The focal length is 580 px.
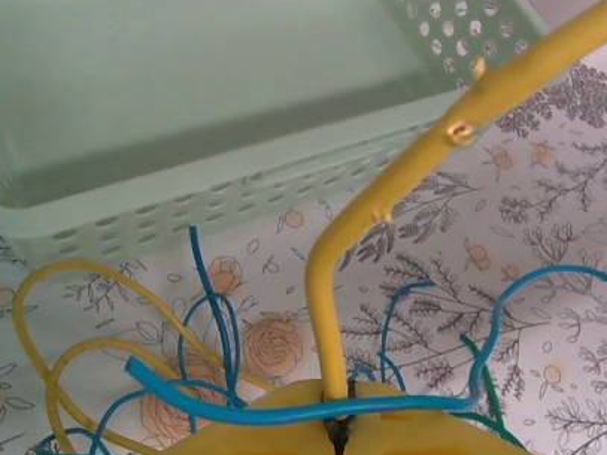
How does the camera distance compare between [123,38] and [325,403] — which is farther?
[123,38]

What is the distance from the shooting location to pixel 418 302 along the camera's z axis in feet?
0.936

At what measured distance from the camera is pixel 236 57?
1.069 feet

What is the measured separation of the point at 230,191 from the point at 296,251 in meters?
0.060

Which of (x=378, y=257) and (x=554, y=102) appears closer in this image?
(x=378, y=257)

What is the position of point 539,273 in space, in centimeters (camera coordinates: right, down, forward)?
(12.3, 2.4, 29.9)

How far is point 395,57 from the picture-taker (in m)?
0.351

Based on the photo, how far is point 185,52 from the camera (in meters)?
0.320

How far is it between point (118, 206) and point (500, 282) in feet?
0.654

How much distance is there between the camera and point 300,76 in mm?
329

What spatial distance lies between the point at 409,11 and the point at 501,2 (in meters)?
0.077

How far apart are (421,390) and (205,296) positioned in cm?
10.7

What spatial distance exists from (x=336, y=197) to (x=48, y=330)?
14.7 centimetres

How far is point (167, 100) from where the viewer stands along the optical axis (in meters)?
0.304

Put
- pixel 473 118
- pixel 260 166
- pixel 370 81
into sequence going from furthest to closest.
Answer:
1. pixel 370 81
2. pixel 260 166
3. pixel 473 118

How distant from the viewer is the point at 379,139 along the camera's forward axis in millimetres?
227

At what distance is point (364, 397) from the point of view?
0.271ft

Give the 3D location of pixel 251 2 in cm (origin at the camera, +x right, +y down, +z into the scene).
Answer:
(-3.1, -13.6, 34.6)

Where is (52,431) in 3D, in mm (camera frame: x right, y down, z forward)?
(-96, 79, 230)

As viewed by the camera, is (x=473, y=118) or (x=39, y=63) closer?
(x=473, y=118)

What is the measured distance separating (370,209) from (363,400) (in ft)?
0.095

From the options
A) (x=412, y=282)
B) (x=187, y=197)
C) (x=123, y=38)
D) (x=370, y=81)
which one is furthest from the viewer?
(x=370, y=81)

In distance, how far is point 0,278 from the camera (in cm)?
25.1
